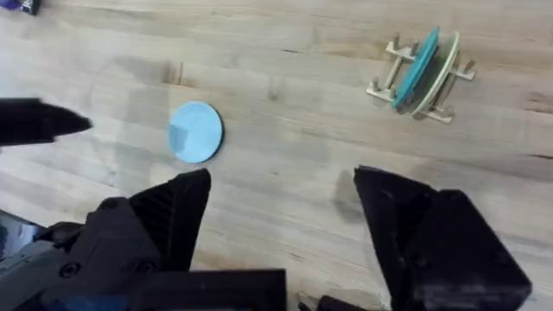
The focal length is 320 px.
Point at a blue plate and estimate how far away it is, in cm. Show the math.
Location: (196, 132)
Endpoints: (196, 101), (196, 163)
Apparent span = 163 - 101 = 62 px
Real span: about 11.6 cm
Depth = focal length * real span / apparent span = 320 * 11.6 / 62 = 59.9 cm
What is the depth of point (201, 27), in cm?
60.2
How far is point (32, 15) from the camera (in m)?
0.748
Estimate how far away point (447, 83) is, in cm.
46.2
